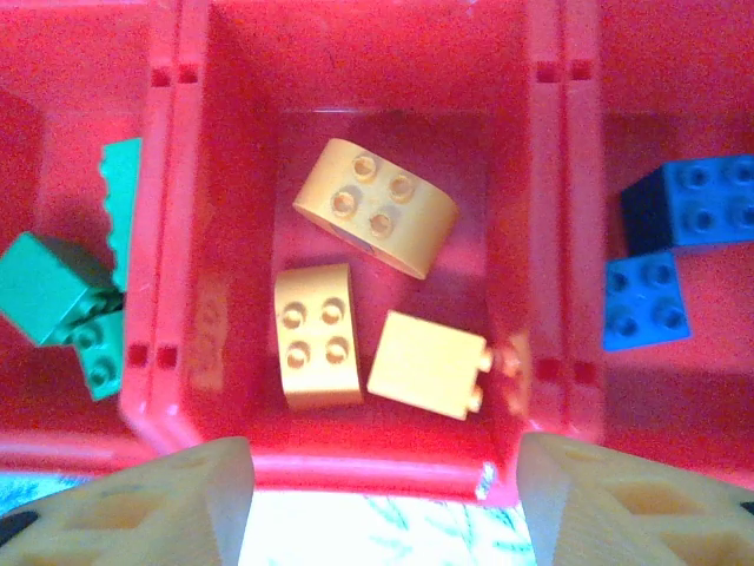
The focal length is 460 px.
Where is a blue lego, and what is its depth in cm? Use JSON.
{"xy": [695, 201], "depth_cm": 16.7}
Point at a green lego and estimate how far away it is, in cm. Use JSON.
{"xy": [55, 285], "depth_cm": 18.9}
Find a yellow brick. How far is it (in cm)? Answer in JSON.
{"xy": [318, 350], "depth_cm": 18.9}
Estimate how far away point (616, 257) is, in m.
0.203
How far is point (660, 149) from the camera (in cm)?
20.6
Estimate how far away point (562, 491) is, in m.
0.073
